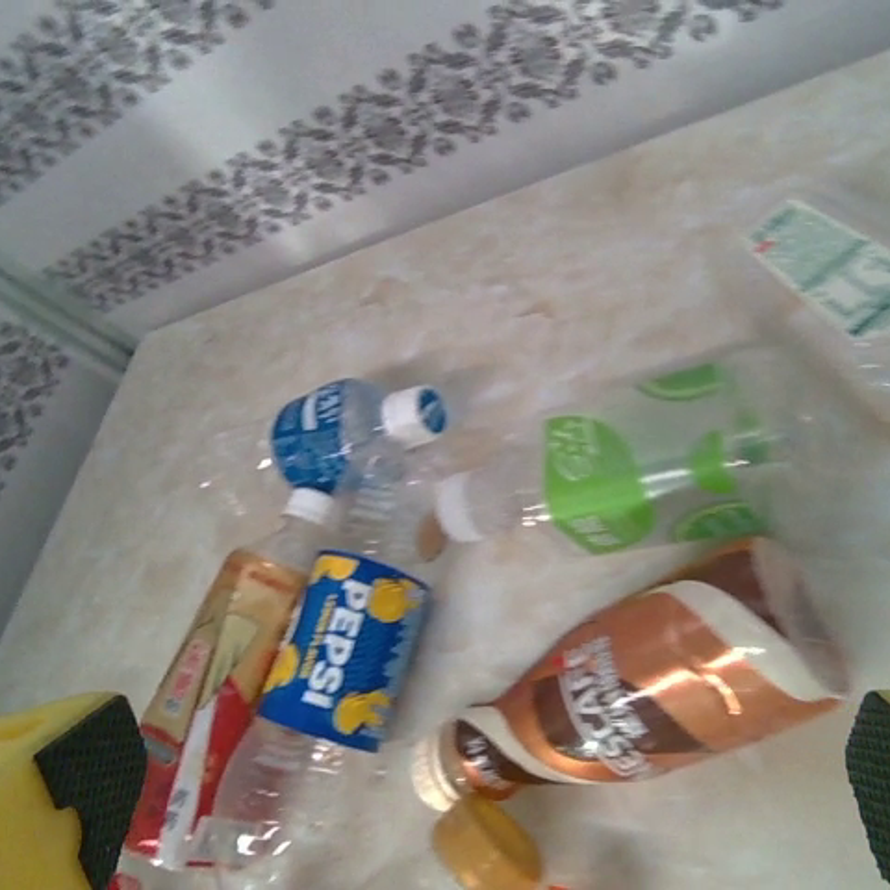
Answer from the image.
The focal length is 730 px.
(1) If I crop the image to keep only what lies left of the gripper, will the blue-labelled bottle @ (336, 431) still be in the crop?
Solution: yes
(2) Turning the photo upside down by spinning it 180 degrees, on which side would the green-labelled bottle @ (614, 479) appear, left or right?
Solution: left
(3) Which direction in the camera image, right or left, would you advise sending the gripper so it ends up farther from the green-labelled bottle @ (614, 479)?
Solution: left
(4) If the column index for the copper-labelled bottle @ (679, 677) were accidentally copied from the Pepsi bottle @ (336, 649), would it be too large or too small, with columns numbered left to right?
Solution: too small
(5) To centre the copper-labelled bottle @ (679, 677) by extending the frame, which side should I extend, left or right?
Solution: right
(6) Does the copper-labelled bottle @ (679, 677) fall short of being as far from the camera as the blue-labelled bottle @ (336, 431)?
Solution: yes
